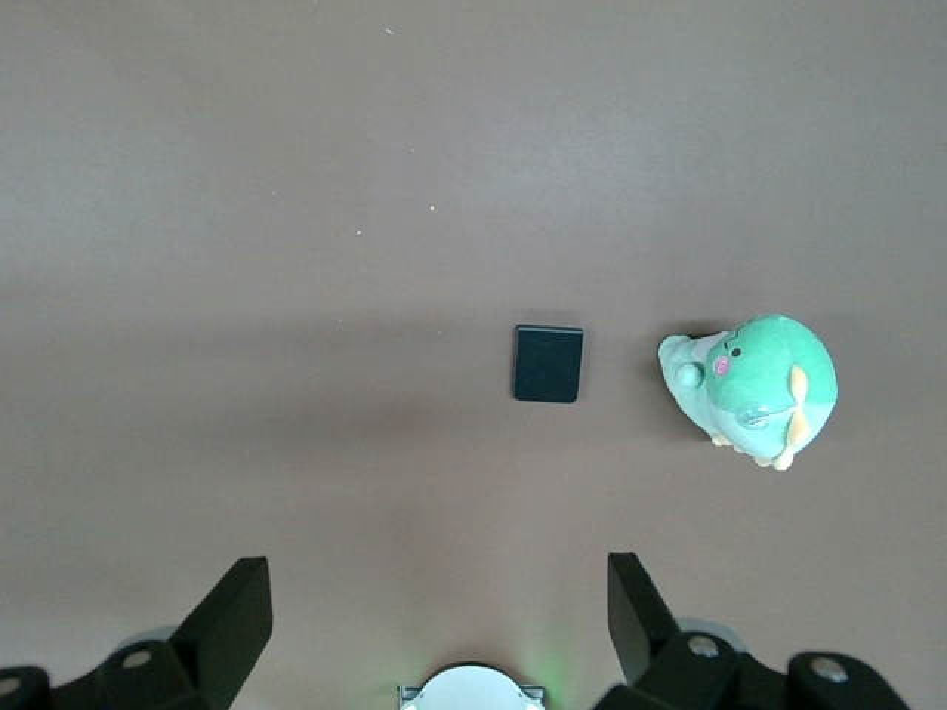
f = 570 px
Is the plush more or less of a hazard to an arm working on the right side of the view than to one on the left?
more
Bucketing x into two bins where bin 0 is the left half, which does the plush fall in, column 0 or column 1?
column 1
